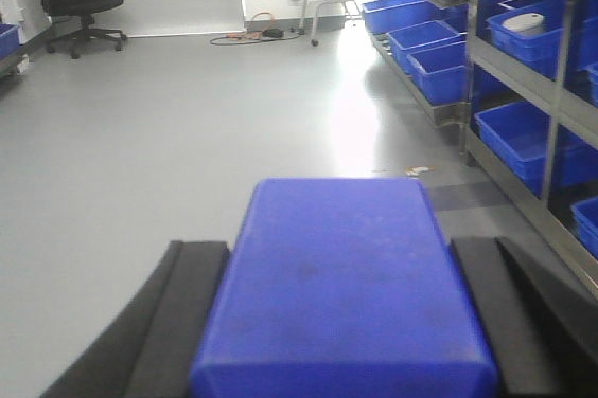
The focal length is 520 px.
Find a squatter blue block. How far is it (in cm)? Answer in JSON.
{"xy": [343, 305], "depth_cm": 8.5}
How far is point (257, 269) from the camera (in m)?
0.093
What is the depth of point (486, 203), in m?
1.904
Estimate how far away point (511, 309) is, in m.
0.087
